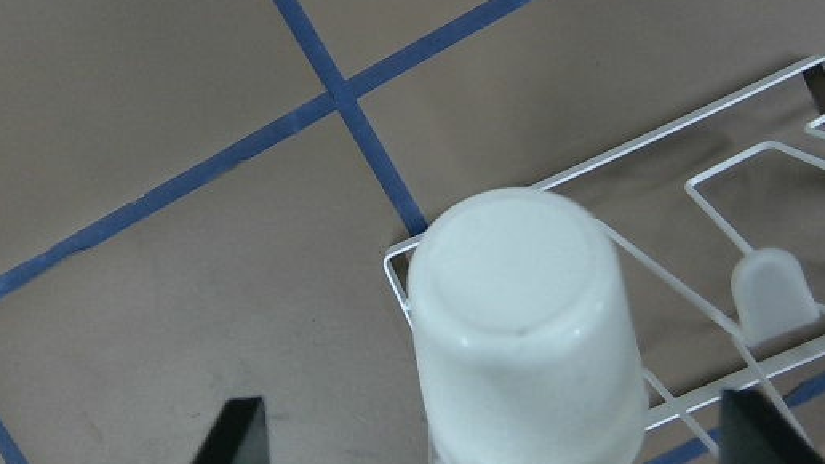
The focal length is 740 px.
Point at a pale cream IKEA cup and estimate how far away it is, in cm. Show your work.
Position in the image: (528, 357)
Edge pixels: (419, 371), (632, 328)
Size in pixels = √((632 − 419)² + (371 − 328)²) = 217 px
Actual size ≈ 6.3 cm
Distance = focal length × actual size ÷ size in pixels = 740 × 6.3 ÷ 217 = 21.5 cm
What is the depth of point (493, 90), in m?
0.350
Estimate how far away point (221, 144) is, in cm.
35.5
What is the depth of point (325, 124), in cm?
35.3
